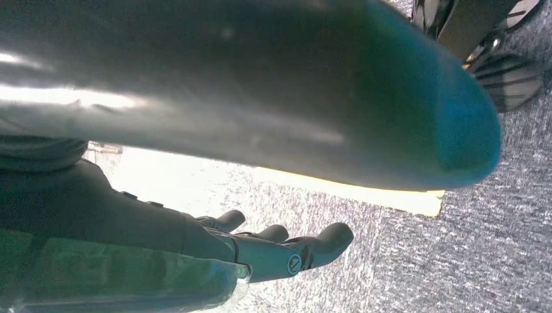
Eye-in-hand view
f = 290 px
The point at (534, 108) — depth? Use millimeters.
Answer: Somewhere near 450mm.
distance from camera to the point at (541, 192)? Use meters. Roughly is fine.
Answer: The depth is 0.43m.
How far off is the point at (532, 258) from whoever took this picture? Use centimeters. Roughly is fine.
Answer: I'd say 42cm.
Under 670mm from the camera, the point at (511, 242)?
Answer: Yes.
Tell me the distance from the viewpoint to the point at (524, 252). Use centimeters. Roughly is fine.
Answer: It's 43cm away.
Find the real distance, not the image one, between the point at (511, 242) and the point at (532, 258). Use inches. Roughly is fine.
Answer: The distance is about 1in.
